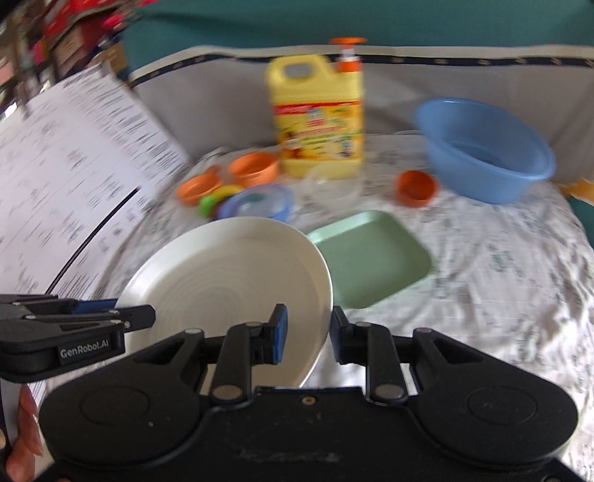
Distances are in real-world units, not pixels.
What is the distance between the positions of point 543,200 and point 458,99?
0.268 m

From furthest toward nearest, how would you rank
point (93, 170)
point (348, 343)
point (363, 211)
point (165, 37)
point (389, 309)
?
point (165, 37), point (93, 170), point (363, 211), point (389, 309), point (348, 343)

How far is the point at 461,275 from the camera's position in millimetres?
310

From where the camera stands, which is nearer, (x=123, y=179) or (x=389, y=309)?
(x=389, y=309)

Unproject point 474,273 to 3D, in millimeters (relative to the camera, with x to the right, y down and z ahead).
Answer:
(214, 36, 307)

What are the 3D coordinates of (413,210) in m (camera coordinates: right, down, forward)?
(0.164, -0.054, 0.405)

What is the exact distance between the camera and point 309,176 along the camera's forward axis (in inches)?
17.12

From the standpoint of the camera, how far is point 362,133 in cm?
55.0

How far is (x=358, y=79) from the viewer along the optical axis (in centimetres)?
37.2

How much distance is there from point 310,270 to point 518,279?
300mm

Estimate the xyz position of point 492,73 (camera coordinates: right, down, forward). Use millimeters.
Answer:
(374, -347, 383)

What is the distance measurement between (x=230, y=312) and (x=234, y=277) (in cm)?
2.6

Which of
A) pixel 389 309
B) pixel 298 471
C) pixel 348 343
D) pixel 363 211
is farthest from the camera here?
pixel 363 211

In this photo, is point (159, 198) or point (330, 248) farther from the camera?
point (159, 198)

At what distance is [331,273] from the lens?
0.341m

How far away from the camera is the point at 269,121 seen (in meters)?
0.598

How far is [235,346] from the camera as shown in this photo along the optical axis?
7.8 cm

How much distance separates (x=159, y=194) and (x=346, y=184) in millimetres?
440

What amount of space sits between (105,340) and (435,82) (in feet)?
2.120

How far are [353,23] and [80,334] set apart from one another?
603 millimetres

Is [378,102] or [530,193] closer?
[530,193]

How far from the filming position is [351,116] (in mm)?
407

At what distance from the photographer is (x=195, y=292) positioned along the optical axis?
0.615 ft
